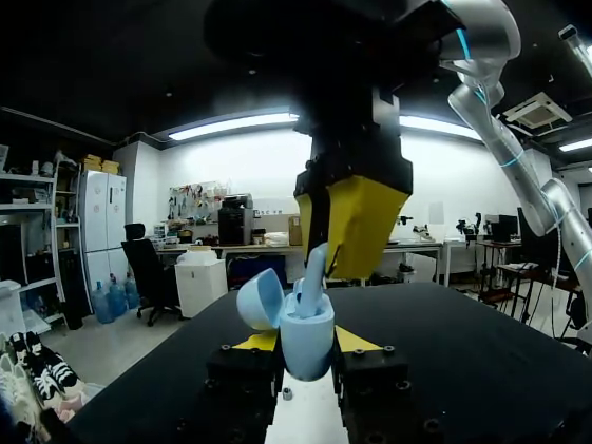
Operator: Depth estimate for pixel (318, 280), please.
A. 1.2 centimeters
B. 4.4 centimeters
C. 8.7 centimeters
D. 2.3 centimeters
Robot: C
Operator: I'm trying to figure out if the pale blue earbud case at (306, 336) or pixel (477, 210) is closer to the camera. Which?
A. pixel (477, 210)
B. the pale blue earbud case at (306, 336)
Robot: B
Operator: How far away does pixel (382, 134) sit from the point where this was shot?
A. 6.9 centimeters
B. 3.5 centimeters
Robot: A
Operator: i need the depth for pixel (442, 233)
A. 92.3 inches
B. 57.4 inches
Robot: A
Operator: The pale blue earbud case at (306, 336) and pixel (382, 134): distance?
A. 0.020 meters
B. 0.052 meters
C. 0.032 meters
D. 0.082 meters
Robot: D
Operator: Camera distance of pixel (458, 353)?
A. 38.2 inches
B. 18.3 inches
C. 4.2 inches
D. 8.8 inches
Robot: D
